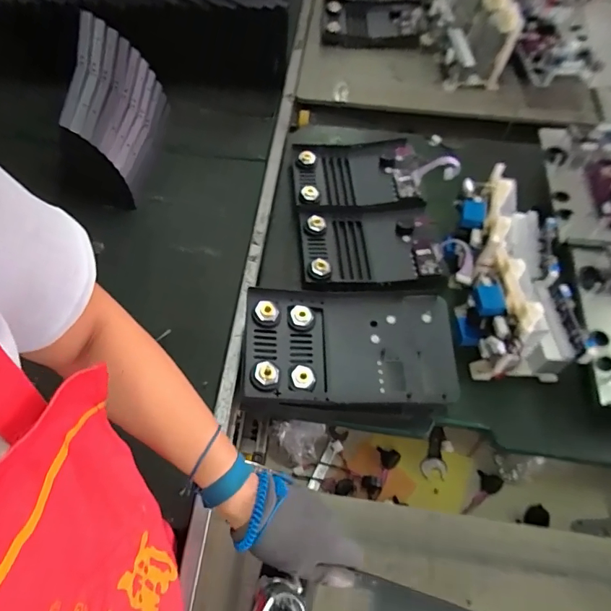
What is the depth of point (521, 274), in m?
0.557
